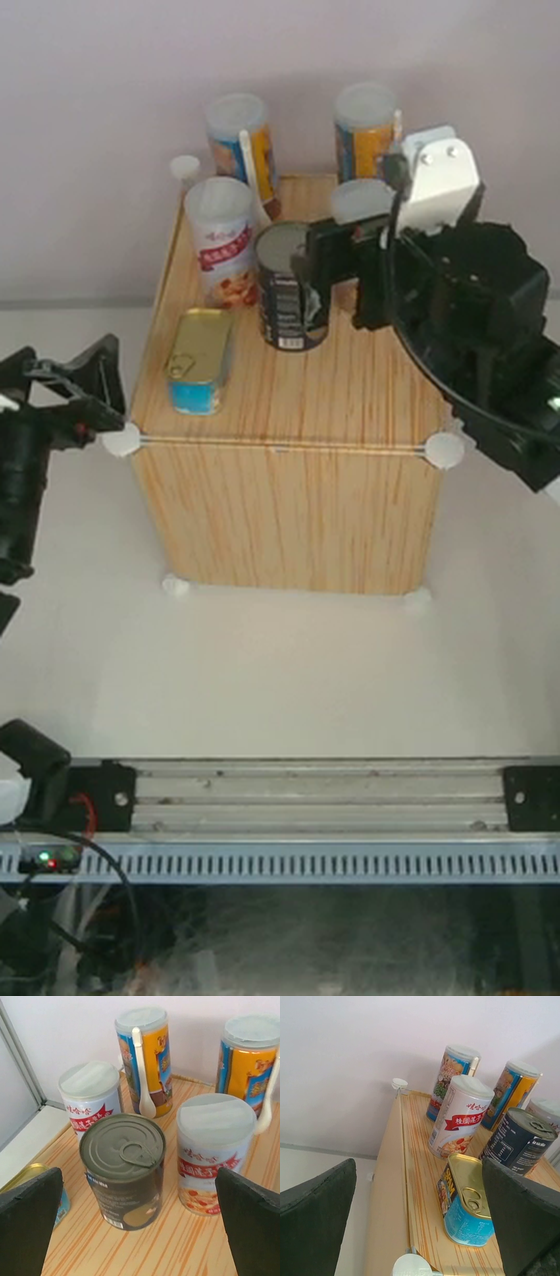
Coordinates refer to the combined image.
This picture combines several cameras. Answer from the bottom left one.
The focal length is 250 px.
### Left or right: which way must the jaws travel to line up with the dark can located at (124,1169)?
a: left
b: right
a

### What's the remaining forward stroke to the dark can located at (124,1169)?
a: 8 millimetres
b: 12 millimetres
c: 19 millimetres
d: 30 millimetres
d

